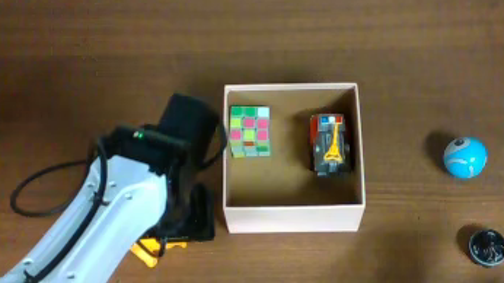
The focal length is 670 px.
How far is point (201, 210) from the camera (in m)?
0.781
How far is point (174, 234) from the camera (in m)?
0.767
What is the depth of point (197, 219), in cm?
77.7
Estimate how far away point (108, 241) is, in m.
0.515
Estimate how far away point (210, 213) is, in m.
0.803
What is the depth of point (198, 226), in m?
0.774
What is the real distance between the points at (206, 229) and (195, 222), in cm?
1.5
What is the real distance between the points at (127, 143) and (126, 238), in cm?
9.7
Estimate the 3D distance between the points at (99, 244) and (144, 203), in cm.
6.8
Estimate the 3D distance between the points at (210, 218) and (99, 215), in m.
0.281
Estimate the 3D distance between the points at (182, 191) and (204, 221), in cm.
15.9
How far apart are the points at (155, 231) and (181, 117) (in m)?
0.145
